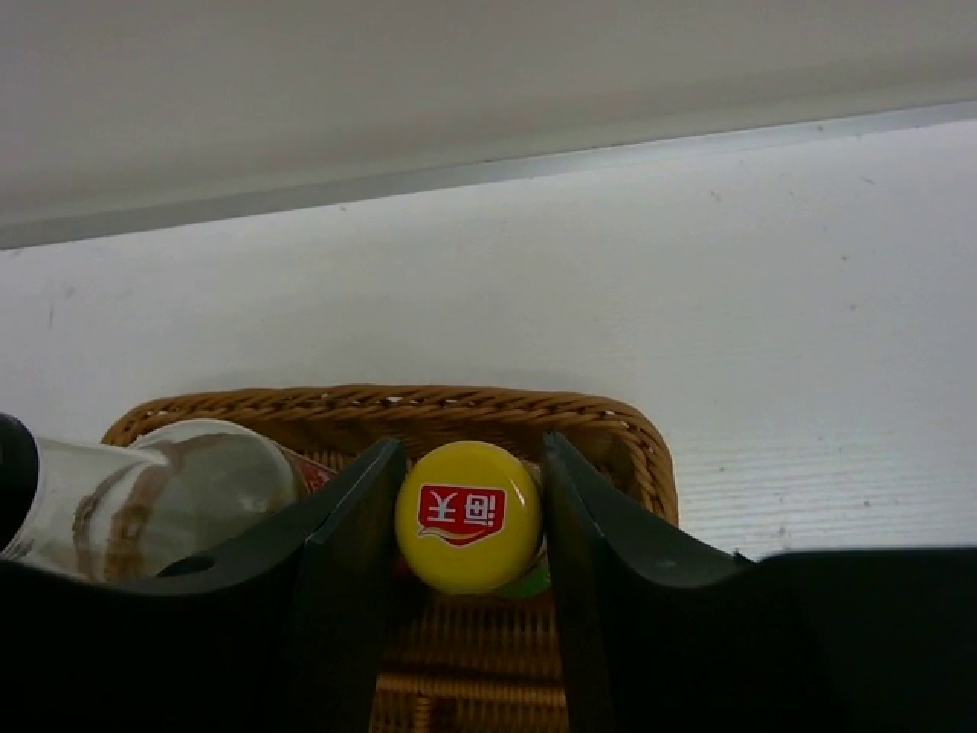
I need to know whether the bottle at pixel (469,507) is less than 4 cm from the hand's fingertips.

yes

